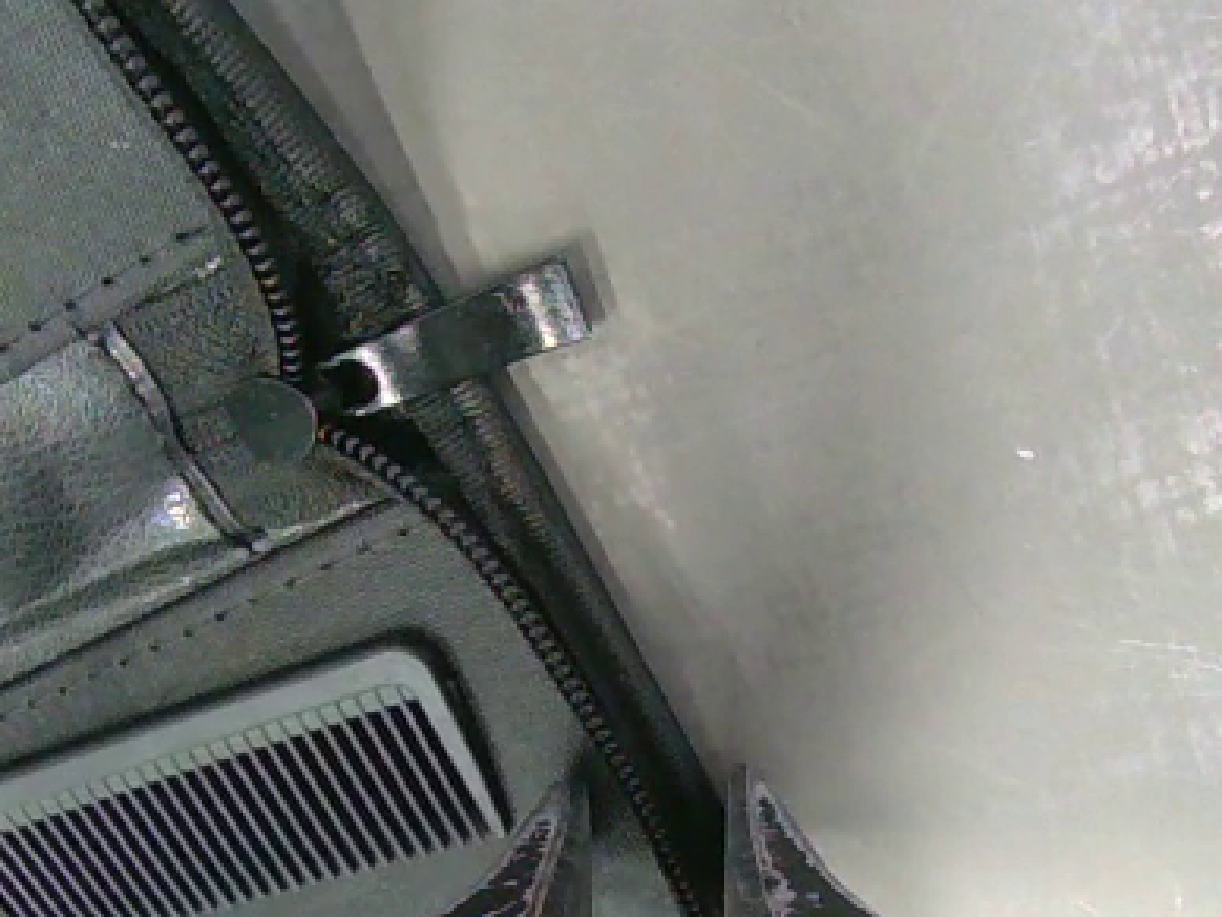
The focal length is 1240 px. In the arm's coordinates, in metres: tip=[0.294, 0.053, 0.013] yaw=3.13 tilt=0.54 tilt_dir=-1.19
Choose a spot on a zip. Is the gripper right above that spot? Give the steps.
Zip: pixel (234, 206)
Where the gripper would land: (661, 801)
Gap right in the picture: about -0.041 m
Gap up in the picture: about 0.068 m
Picture right, in the arm's axes = (cos(yaw), sin(yaw)) = (cos(3.13), sin(3.13)) = (-1.000, 0.012)
Picture up, in the arm's axes = (-sin(yaw), cos(yaw)) = (-0.012, -1.000)
Move = gap right * picture right + gap up * picture up = -0.041 * (-1.000, 0.012) + 0.068 * (-0.012, -1.000) = (0.040, -0.068) m
Goal = tip + move = (0.294, 0.053) + (0.040, -0.068) = (0.334, -0.015) m
Length of the move = sqrt(0.040^2 + (-0.068)^2) = 0.079 m
Lined up (within 0.02 m)? 0.079 >= 0.02, so no
